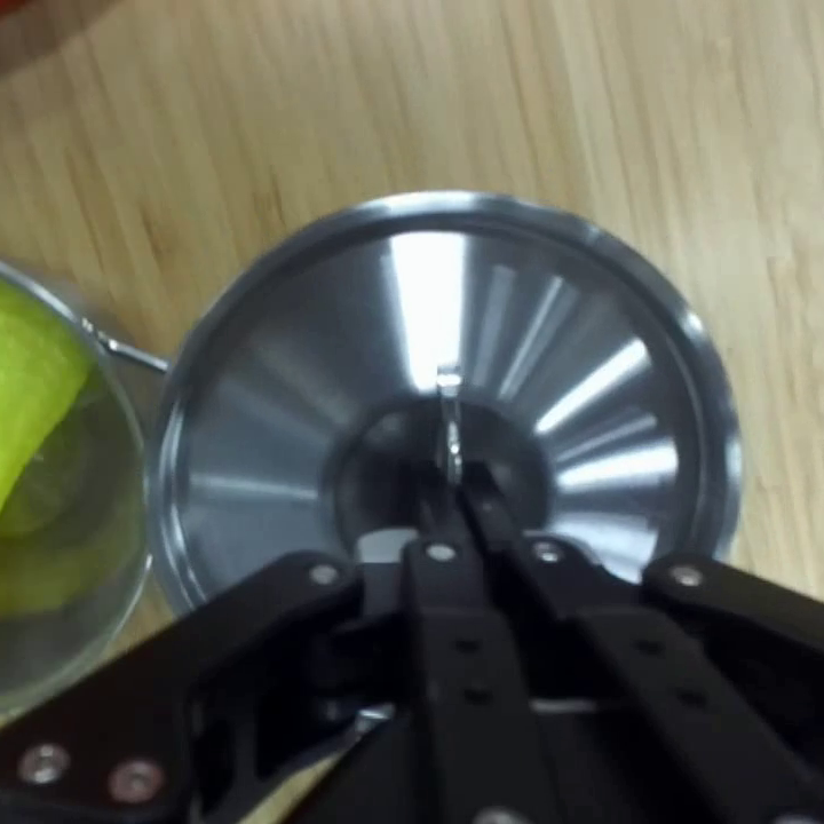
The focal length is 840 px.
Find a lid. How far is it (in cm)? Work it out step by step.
Position in the image: (454, 301)
Edge pixels: (160, 410), (724, 373)
Apparent span = √((724 − 160)² + (410 − 373)²) = 565 px
True span ≈ 11.0 cm
Distance from the camera = focal length × true span / apparent span = 840 × 11.0 / 565 = 16.4 cm
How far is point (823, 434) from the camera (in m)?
0.239
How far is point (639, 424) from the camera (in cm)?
16.5
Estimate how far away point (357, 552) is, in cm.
15.9
